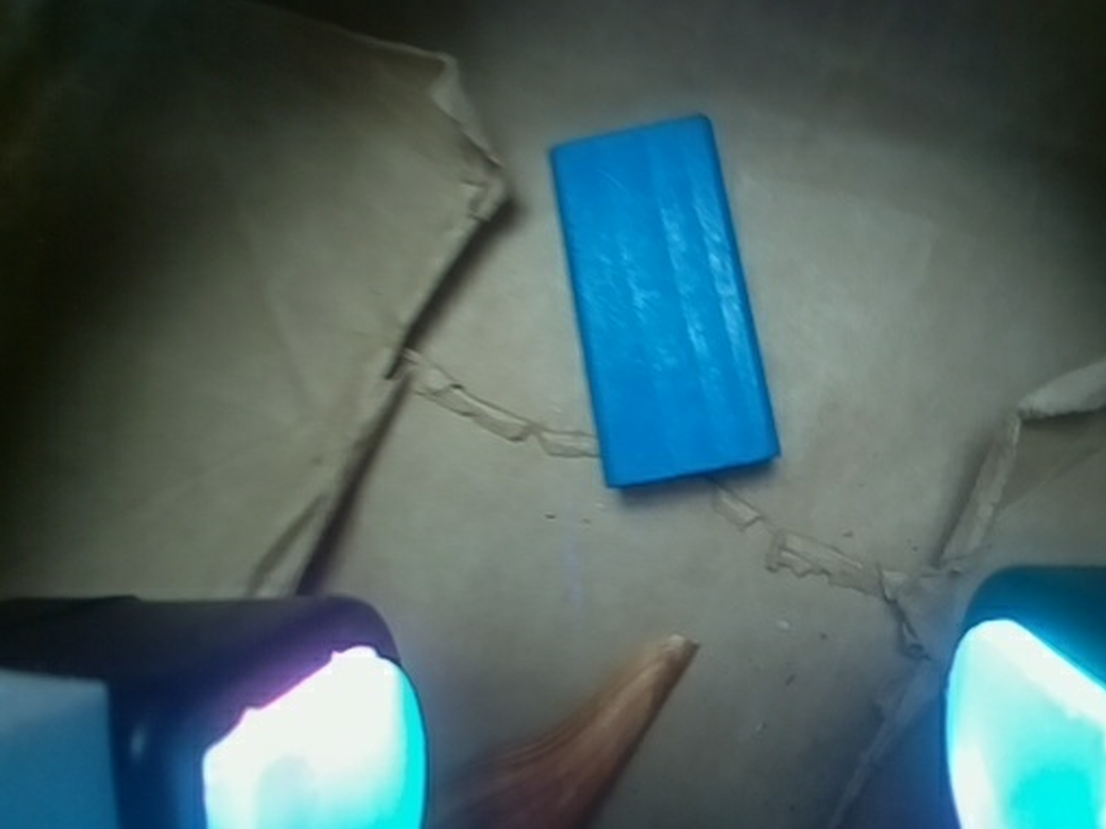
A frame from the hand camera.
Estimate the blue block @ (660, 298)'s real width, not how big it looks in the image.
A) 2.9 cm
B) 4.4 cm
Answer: A)
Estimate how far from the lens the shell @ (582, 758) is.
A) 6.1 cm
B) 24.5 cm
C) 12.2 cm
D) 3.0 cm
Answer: C)
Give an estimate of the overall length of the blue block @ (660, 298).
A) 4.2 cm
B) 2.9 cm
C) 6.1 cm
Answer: C)
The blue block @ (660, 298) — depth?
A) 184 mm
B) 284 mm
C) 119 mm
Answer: C)
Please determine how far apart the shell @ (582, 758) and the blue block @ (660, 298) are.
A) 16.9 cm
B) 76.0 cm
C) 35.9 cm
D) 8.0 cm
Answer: D)
